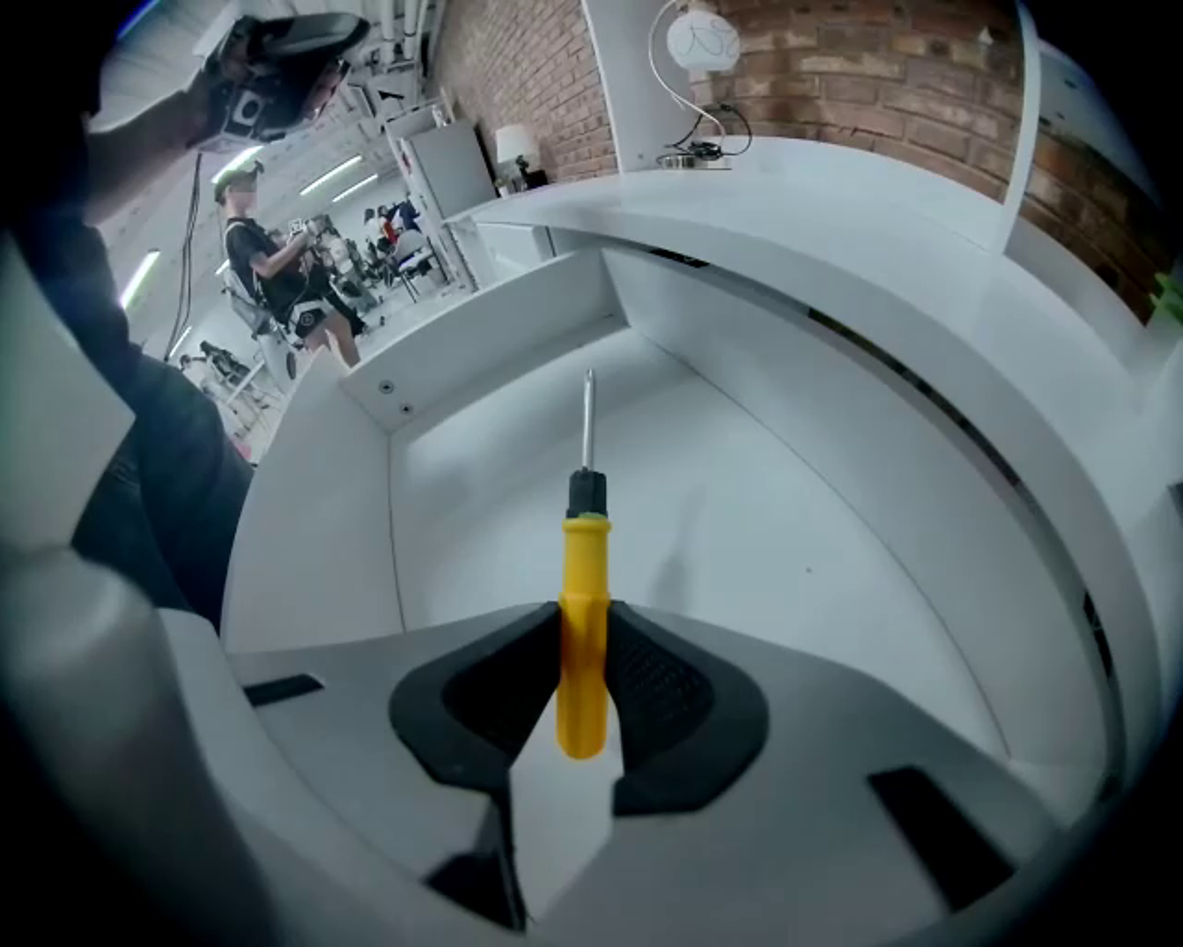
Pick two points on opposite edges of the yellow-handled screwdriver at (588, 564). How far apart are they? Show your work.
True span ≈ 1.7 cm
Edges: (563, 564), (607, 565)
Span in the image = √((607 − 563)² + (565 − 564)²) = 44 px
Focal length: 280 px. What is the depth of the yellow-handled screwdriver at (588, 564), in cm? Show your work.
Depth = focal length × true span / span in the image = 280 × 1.7 / 44 = 10.8 cm
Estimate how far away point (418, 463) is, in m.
0.232
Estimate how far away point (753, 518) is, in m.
0.150
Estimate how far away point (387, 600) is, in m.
0.155
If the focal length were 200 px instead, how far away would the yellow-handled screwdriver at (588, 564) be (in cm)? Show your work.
Depth = focal length × true span / span in the image = 200 × 1.7 / 44 = 7.7 cm
